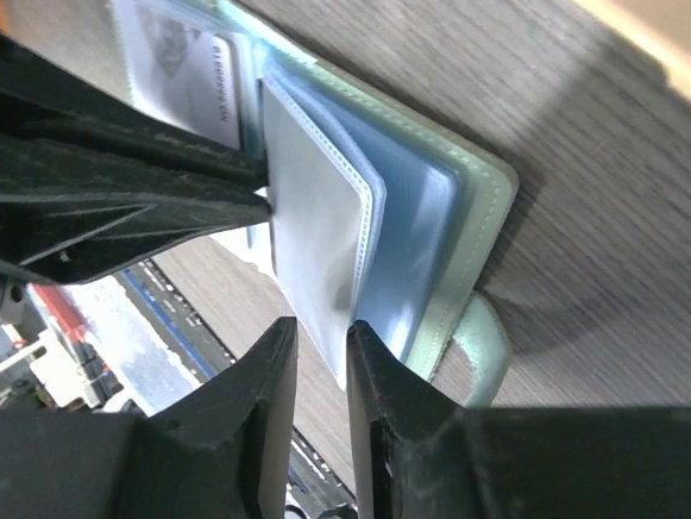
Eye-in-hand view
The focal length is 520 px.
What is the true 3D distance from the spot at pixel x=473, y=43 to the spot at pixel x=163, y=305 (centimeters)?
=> 32.8 centimeters
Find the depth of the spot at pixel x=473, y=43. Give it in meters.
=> 0.101 meters
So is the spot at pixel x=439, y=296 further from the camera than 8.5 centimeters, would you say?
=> yes
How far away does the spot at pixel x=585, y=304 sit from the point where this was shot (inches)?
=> 4.5 inches
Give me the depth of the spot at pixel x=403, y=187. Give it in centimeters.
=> 12.6 centimeters
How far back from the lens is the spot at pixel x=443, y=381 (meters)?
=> 0.171 meters
